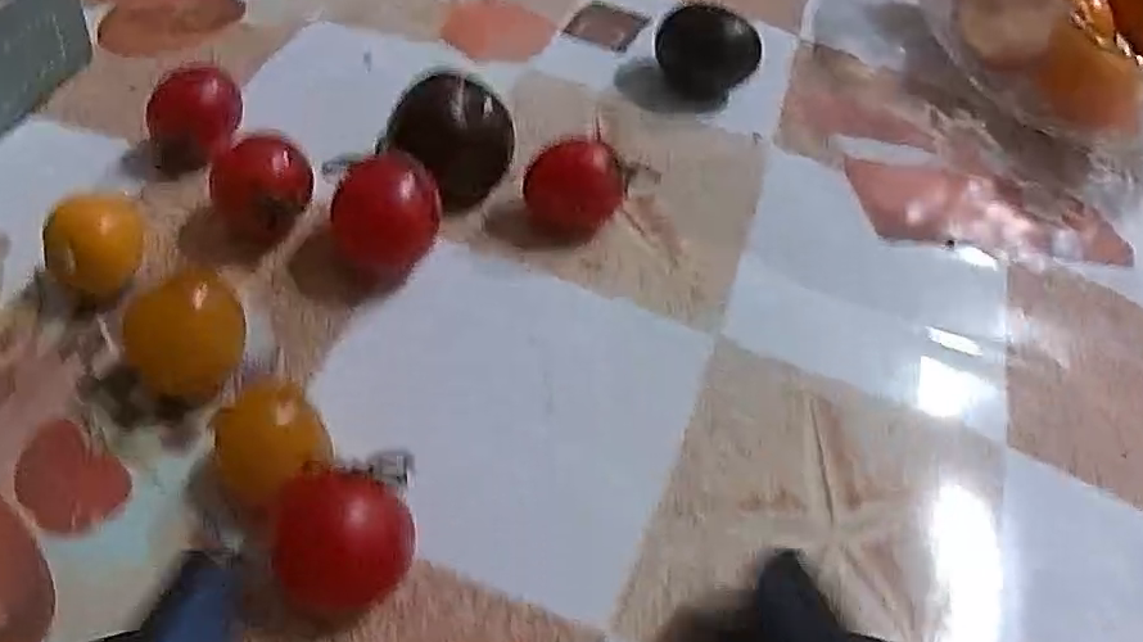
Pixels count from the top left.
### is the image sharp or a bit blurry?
a bit blurry

### What's the red tomato seen at (340, 541)'s width?
2.1 cm

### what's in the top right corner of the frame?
orange fruit in clear plastic

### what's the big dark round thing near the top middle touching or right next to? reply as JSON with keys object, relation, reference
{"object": "large dark round fruit", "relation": "next to", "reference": "red tomato"}

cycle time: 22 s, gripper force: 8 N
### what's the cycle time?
The cycle time is 22 s.

